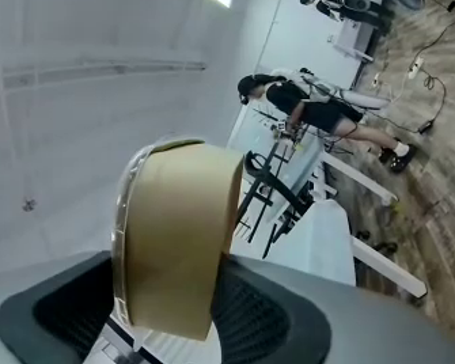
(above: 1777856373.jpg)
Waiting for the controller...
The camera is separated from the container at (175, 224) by 3.8 inches.
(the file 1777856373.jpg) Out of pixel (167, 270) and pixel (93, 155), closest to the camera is pixel (167, 270).
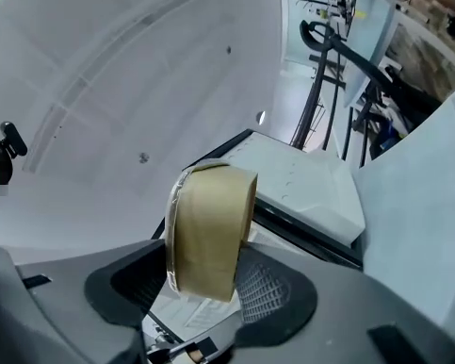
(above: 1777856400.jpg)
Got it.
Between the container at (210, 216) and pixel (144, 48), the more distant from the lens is pixel (144, 48).
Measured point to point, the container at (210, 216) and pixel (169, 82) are 118.4 inches apart.
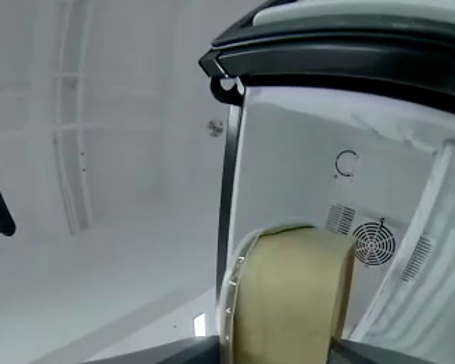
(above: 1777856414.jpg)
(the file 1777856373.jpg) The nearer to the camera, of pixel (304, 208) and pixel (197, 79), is pixel (304, 208).
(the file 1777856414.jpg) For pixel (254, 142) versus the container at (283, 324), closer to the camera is the container at (283, 324).
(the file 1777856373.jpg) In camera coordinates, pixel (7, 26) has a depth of 31.7 inches.
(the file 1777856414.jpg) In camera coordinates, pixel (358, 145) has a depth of 12.1 inches.
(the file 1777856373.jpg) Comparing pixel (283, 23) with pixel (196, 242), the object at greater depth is pixel (283, 23).
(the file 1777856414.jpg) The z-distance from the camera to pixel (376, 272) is 11.1 inches.
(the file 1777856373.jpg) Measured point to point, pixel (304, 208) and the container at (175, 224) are 51.5 inches apart.
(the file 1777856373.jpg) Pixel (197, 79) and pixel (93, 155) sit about 122.9 inches from each other.
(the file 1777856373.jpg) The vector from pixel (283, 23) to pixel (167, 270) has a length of 193.8 inches.
